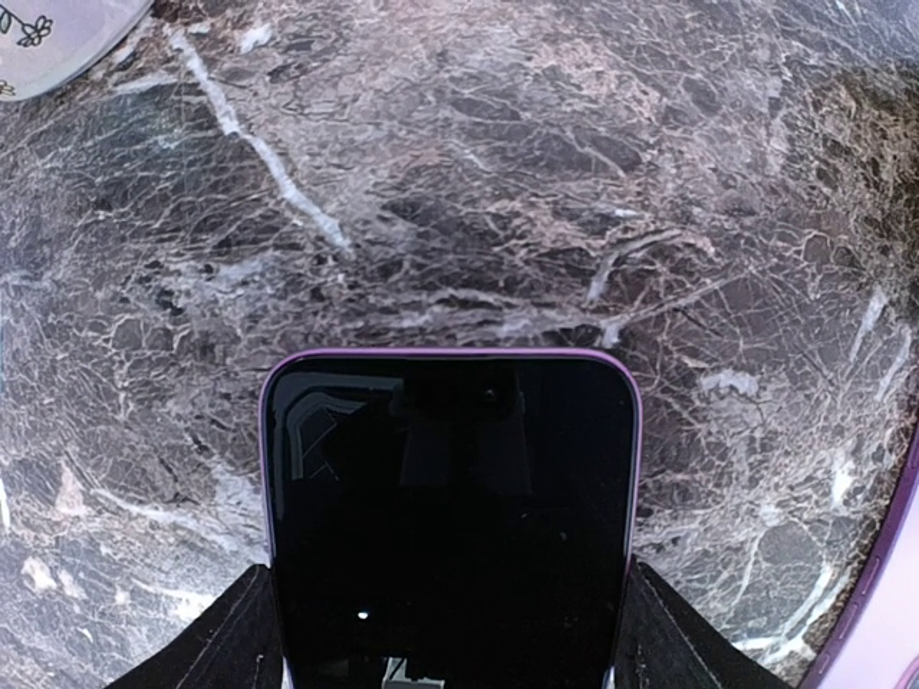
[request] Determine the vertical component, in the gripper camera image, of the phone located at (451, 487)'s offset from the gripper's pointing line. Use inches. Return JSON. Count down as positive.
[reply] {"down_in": -1.0}
